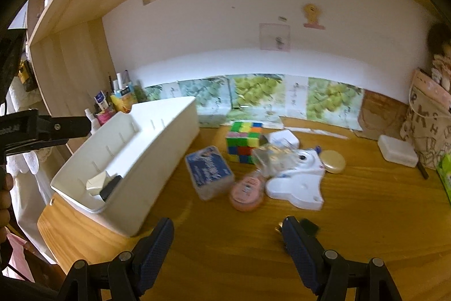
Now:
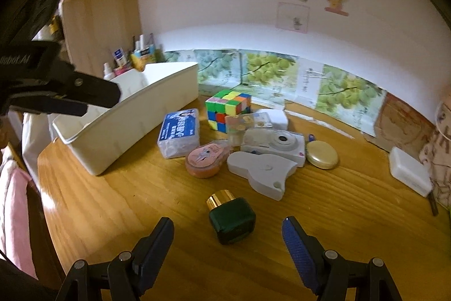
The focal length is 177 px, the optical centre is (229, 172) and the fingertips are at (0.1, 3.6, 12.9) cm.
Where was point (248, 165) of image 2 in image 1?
[289, 189]
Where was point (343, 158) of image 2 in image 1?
[347, 158]
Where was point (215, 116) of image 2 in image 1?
[237, 149]
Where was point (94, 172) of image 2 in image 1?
[128, 234]
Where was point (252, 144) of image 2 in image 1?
[281, 169]
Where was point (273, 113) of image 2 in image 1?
[285, 136]
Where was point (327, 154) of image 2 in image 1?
[337, 160]
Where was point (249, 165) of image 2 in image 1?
[290, 189]
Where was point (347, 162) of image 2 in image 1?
[351, 160]
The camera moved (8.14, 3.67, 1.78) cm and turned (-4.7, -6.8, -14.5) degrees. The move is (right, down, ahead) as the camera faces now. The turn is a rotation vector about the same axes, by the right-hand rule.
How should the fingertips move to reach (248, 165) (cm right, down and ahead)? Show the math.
In image 1: (289, 189)
Lens distortion: small
With the camera's turn undone = (289, 189) rotated by (4.7, 6.8, 14.5) degrees = (308, 193)
Disparity in x = 308 - 248 = 60 px
Pixels from centre = 308 - 229 = 79 px
Depth = (focal length × move right - pixels from centre × move ahead) / disparity = (177 × 8.14 - 79 × 1.78) / 60 = (1440.78 - 140.62) / 60 = 1300.16 / 60 = 21.7 cm
Right of the camera = (x - centre x) × depth / focal length = (248 - 229) × 21.7 / 177 = 2.3 cm
Down from the camera = (y - centre y) × depth / focal length = (165 - 172) × 21.7 / 177 = -0.9 cm
From the fingertips = (right, down, depth) - fingertips = (2.3, -0.9, 21.7) - (0.1, 3.6, 12.9) = (2.2, -4.5, 8.8) cm
Would the fingertips close on that exact spot? no
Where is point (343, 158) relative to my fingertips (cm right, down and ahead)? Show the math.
In image 1: (347, 158)
Lens distortion: too large to triangulate
Depth by eye ≈ 24.2 cm
Right of the camera ≈ 18.6 cm
Down from the camera ≈ -2.3 cm
From the fingertips = (right, down, depth) - fingertips = (18.6, -2.3, 24.2) - (0.1, 3.6, 12.9) = (18.5, -5.9, 11.3) cm
Would the fingertips close on that exact spot? no
